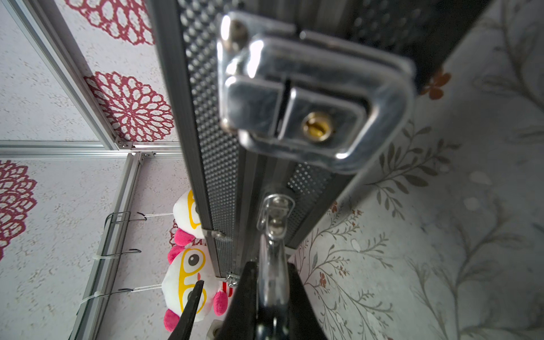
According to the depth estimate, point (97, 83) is 16.7 inches from the camera.
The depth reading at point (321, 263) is 9.0 inches.
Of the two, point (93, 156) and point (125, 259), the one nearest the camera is point (125, 259).
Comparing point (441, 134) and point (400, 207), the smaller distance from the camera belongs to point (441, 134).
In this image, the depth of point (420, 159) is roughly 4.4 inches.
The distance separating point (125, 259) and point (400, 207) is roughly 21.1 inches.
